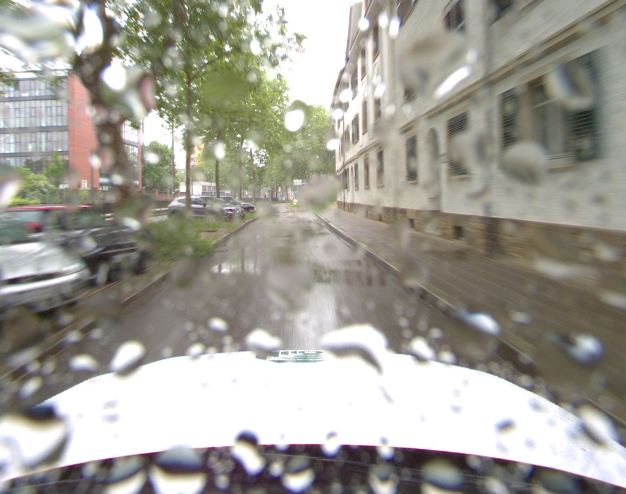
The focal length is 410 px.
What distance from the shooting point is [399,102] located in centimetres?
1586

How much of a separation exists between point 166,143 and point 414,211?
2700 inches

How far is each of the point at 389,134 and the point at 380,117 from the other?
8.36 ft

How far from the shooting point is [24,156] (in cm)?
4814

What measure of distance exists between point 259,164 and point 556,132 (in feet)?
138

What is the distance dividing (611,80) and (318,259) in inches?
261

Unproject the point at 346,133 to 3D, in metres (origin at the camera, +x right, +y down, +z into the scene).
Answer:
(2.48, -8.57, 30.73)

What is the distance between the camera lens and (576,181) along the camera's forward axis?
21.6ft

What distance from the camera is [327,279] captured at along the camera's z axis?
8.03m

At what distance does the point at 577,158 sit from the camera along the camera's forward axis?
637cm

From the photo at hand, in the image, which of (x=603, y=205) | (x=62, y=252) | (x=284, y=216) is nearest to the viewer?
(x=62, y=252)

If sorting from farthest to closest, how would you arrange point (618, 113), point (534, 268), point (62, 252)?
point (534, 268)
point (618, 113)
point (62, 252)

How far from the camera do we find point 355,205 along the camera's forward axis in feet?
89.2

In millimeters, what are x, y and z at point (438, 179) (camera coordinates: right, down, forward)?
(4000, -2174, 13345)

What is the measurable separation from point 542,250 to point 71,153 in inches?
2141

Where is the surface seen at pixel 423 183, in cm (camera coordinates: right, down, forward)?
(360, -212, 1367)

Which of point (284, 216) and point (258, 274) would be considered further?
point (284, 216)

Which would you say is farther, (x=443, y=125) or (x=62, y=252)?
(x=443, y=125)

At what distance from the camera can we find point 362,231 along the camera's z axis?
15666 millimetres

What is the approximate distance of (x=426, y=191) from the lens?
13.5m

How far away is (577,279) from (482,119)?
14.3ft

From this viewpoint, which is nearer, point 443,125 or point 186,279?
point 186,279

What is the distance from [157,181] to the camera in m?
72.6
